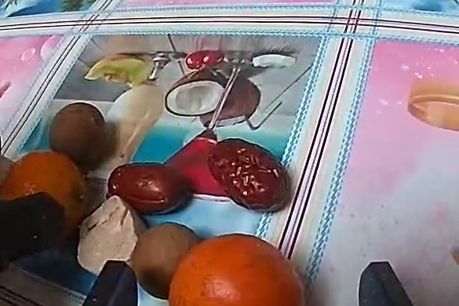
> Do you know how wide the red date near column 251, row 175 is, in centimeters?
1.8 centimeters.
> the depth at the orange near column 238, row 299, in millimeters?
107 millimeters.
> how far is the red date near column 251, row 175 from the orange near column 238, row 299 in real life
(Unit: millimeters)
49 millimeters.
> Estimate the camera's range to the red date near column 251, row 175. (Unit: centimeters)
14.8 centimeters.
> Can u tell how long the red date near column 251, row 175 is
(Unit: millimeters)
31 millimeters.
